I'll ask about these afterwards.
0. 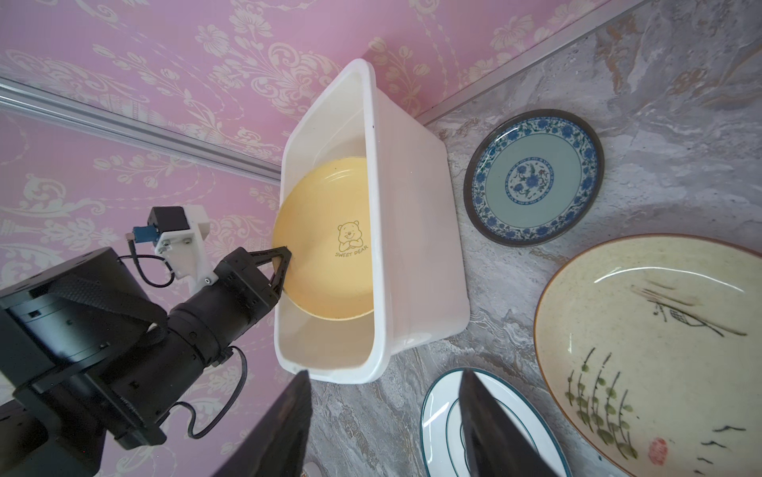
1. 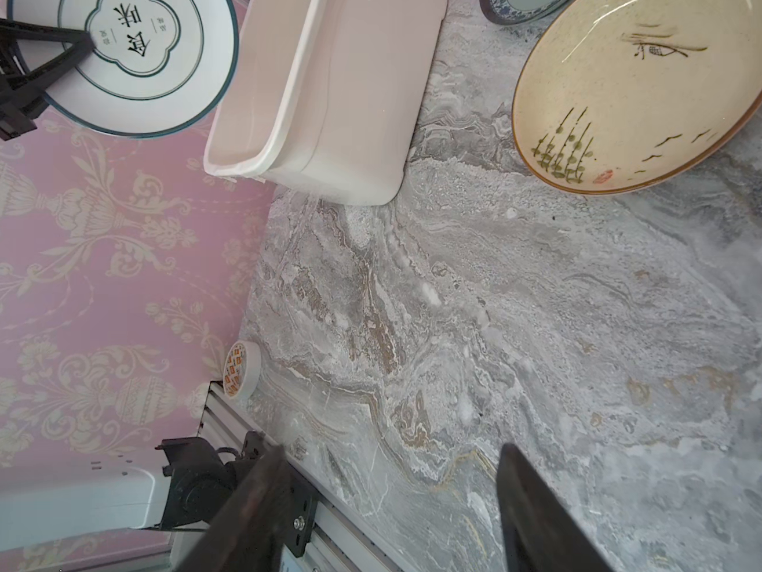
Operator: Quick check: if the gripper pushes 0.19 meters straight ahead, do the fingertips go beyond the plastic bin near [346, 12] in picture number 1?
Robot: no
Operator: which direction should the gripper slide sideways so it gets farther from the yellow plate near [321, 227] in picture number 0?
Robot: right
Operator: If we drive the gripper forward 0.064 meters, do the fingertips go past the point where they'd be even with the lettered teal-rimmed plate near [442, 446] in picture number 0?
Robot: no
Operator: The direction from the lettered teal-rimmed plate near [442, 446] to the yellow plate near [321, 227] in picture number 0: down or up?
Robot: up
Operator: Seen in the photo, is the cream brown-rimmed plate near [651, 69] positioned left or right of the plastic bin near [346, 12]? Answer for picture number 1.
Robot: right
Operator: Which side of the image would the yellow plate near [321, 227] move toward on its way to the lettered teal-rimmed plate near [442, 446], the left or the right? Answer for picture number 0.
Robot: right
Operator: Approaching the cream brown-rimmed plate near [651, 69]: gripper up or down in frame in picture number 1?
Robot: up
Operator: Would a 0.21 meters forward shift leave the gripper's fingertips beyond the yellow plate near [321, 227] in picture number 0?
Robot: no
